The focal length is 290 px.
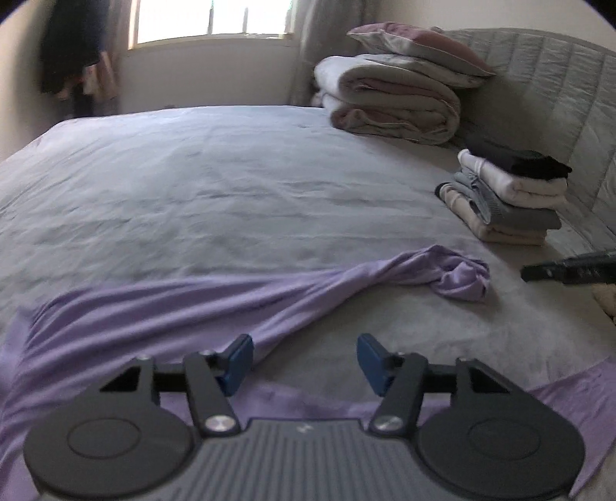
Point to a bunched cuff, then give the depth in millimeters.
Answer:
(462, 278), 295 millimeters

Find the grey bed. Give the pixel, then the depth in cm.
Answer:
(230, 185), 45.4 cm

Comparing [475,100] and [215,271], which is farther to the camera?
[475,100]

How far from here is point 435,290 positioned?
300mm

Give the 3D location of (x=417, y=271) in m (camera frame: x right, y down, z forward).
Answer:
(0.128, 0.000, 0.311)

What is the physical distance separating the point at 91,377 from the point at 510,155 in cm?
57.2

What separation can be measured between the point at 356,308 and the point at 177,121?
0.99m

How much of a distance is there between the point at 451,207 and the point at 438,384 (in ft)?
1.57

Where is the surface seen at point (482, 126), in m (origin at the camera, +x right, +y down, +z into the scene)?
(0.670, -0.543, 0.833)

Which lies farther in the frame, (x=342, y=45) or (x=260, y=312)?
(x=342, y=45)

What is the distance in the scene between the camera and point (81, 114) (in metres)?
1.54

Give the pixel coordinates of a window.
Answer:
[211,15]

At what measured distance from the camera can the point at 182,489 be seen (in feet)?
0.12

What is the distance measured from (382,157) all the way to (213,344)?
63.5cm

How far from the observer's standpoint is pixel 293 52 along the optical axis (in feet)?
6.00

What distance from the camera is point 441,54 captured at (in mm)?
715

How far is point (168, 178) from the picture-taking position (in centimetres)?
46.3

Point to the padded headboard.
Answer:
(539,96)

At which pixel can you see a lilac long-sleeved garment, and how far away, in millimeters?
[161, 308], 233 millimeters

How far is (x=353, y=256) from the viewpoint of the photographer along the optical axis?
0.33 metres

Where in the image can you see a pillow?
[429, 69]

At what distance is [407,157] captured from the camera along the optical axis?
0.71 metres

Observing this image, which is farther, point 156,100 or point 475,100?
point 156,100
